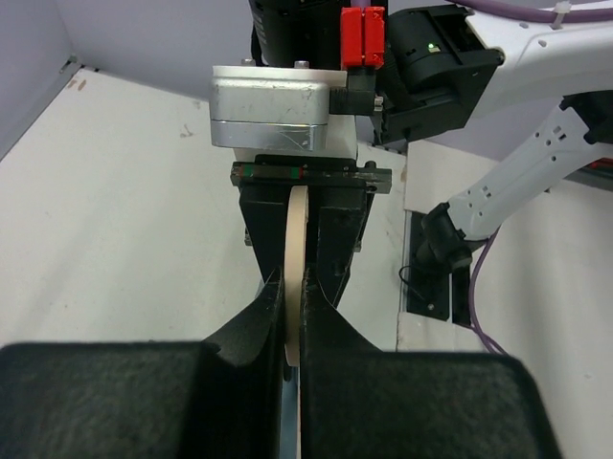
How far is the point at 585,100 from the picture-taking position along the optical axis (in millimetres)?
362

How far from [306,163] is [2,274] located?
56.8 cm

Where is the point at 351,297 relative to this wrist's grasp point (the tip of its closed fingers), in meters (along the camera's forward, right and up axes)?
(0.460, 0.071, -0.082)

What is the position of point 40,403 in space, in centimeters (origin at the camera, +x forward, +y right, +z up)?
(3.1, -2.3, -1.4)

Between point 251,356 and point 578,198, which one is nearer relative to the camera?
point 251,356

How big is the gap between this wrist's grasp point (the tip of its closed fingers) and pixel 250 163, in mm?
73

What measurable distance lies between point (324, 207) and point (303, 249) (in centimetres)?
4.4

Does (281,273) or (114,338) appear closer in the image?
(281,273)

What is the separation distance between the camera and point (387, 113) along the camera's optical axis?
236mm

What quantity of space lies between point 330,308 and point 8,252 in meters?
0.630

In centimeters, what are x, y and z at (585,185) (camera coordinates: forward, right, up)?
(84.2, 62.3, 10.6)

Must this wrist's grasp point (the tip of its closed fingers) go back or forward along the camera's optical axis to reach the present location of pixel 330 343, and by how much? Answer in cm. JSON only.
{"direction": "back", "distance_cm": 6.6}

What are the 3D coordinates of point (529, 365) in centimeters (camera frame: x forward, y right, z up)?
(59.7, 35.0, -21.6)

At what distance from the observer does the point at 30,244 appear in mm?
557

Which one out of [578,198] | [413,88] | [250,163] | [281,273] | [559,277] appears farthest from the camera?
[578,198]

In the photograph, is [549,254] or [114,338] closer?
[114,338]

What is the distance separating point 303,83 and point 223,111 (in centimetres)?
2.9

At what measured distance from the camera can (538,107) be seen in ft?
2.271

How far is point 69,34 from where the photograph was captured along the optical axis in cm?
74.9

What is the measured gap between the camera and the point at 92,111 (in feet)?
2.308

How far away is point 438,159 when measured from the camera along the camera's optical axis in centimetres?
79.1

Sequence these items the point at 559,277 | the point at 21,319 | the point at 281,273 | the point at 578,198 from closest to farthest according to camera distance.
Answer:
the point at 281,273
the point at 21,319
the point at 559,277
the point at 578,198

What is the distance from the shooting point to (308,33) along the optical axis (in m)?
0.187

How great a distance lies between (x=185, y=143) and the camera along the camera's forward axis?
70.4 centimetres

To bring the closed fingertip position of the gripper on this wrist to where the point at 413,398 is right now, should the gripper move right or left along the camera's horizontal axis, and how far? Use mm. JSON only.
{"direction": "right", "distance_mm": 17}

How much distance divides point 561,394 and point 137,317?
26.06 inches

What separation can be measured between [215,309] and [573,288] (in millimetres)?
648
